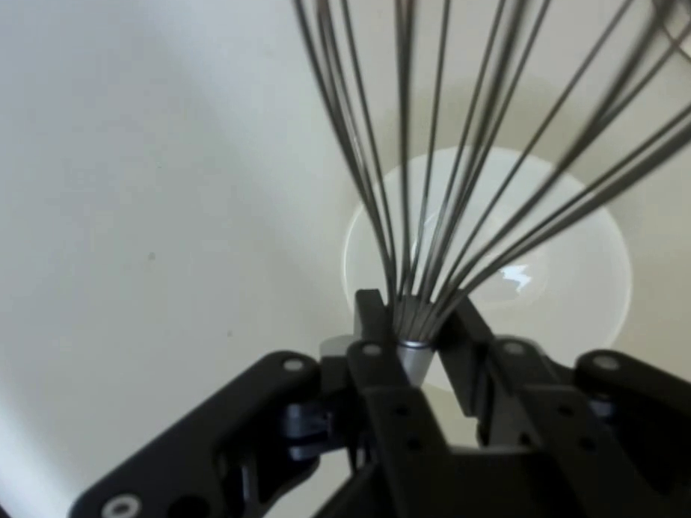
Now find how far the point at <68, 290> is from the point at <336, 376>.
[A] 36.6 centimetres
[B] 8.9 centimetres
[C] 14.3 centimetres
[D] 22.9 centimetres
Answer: C
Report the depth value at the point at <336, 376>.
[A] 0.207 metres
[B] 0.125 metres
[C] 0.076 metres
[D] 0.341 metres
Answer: B
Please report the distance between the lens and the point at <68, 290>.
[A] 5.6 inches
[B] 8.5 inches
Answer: B
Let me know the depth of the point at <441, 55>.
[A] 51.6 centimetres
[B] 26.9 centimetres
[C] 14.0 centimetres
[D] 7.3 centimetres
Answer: B
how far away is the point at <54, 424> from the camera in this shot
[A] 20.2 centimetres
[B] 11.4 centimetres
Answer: A
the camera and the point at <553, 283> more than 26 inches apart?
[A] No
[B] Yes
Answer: A
